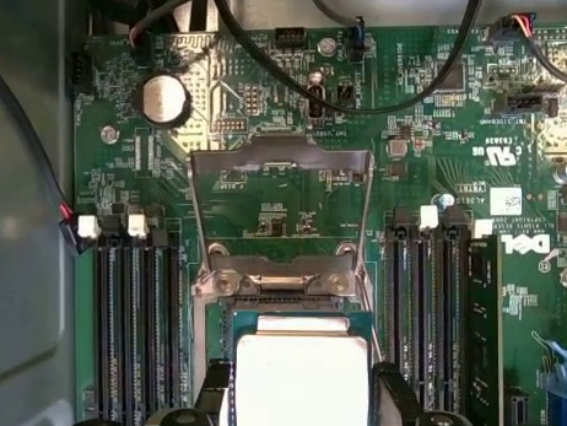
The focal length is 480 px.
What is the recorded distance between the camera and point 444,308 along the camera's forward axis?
201 mm

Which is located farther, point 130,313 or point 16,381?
point 130,313

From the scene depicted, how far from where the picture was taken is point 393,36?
211 mm

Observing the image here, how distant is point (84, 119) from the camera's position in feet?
0.69

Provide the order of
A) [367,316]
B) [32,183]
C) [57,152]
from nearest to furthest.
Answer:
[367,316], [32,183], [57,152]

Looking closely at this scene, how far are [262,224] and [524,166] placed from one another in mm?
114

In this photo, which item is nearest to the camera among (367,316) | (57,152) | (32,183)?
(367,316)

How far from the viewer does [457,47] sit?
7.70 inches

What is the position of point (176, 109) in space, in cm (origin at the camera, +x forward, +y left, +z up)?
(20.5, 4.6, 4.4)

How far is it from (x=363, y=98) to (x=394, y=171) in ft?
0.11

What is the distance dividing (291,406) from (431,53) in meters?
0.16

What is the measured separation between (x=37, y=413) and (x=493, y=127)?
0.714 feet

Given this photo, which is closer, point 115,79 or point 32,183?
point 32,183

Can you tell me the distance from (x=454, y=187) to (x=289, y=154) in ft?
0.29

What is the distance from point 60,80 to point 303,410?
16.4 centimetres

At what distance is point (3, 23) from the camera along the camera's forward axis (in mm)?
162

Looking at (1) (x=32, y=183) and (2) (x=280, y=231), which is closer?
(1) (x=32, y=183)

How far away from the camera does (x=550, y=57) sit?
210 millimetres

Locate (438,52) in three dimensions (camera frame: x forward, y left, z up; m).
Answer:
(0.210, -0.066, 0.068)

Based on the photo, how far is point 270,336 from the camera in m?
0.14

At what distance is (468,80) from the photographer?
0.21 metres

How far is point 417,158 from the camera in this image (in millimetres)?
208

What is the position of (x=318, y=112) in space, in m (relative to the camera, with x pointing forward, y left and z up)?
(0.197, -0.014, 0.040)
